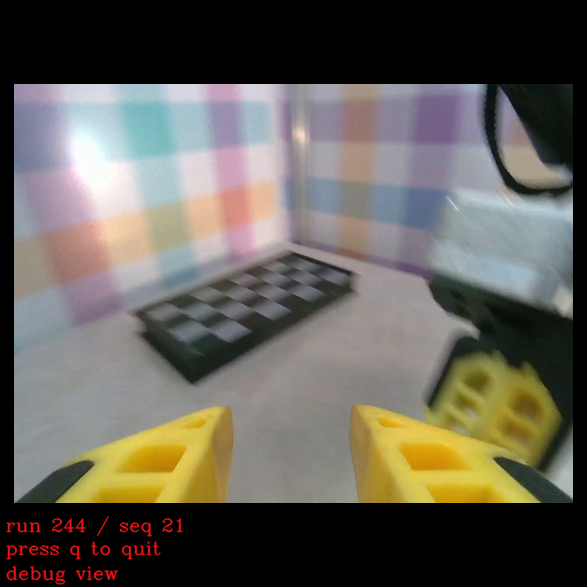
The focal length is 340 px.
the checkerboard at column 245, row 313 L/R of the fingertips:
left
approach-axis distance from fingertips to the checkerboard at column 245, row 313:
0.397 m
